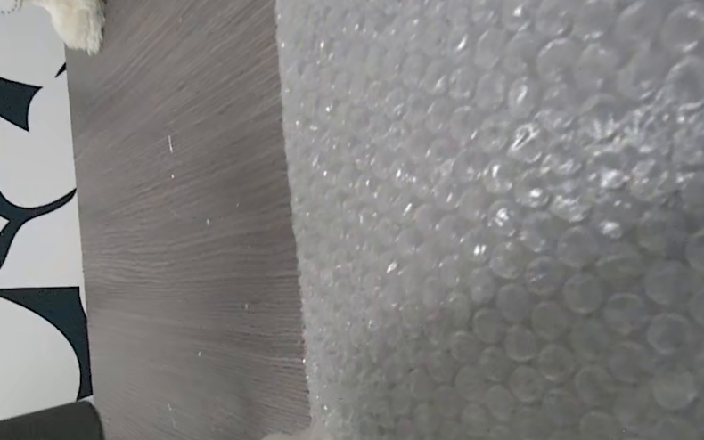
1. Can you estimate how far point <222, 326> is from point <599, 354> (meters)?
Around 0.219 meters.
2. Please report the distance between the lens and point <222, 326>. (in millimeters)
Point <222, 326> sits about 318 millimeters away.
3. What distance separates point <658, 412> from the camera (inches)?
About 5.2 inches.
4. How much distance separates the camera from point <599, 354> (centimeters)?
It's roughly 14.3 centimeters from the lens.
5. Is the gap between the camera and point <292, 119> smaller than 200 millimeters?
no
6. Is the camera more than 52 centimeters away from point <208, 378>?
no
